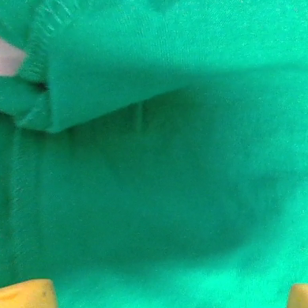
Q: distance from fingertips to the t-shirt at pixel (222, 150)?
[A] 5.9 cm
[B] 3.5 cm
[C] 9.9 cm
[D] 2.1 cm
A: [A]
